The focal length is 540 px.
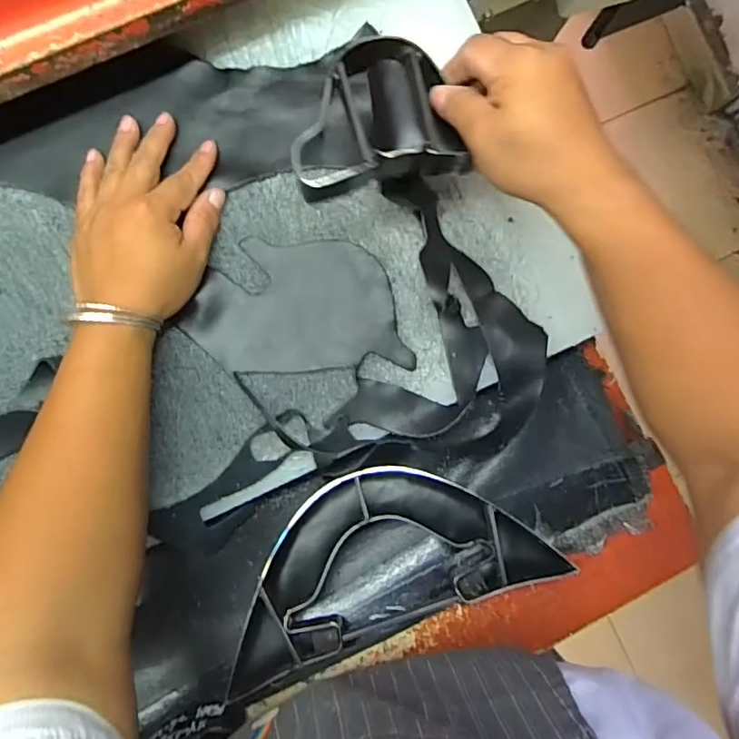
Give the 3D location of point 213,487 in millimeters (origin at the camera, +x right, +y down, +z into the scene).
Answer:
(-117, 88, 406)

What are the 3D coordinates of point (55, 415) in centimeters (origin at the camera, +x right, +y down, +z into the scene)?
(-19.0, 2.8, 32.8)

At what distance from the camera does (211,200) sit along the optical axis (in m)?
0.404

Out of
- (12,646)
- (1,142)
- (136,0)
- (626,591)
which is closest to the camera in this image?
(12,646)

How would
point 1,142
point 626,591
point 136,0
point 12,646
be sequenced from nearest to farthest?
point 12,646 → point 136,0 → point 1,142 → point 626,591

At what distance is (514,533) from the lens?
1.415 ft

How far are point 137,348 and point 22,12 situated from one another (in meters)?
0.220

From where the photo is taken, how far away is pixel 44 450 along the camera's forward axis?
31.8cm

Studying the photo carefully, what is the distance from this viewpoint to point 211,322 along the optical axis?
1.352 ft

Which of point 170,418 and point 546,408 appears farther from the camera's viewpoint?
point 546,408

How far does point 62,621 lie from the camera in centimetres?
28.1

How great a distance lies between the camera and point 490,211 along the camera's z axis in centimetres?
43.6

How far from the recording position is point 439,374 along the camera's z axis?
42.6cm

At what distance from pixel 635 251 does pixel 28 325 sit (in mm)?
414

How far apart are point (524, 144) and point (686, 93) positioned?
1667mm

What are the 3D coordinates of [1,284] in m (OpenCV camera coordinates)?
(-0.272, -0.063, 0.400)

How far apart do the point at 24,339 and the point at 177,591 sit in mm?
226

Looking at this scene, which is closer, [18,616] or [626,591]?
[18,616]

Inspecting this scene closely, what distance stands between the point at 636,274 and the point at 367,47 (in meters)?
0.229

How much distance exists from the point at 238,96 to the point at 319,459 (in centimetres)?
28.9

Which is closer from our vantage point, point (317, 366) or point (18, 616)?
point (18, 616)

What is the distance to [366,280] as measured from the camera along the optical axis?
0.421 m

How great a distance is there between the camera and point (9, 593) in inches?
10.82
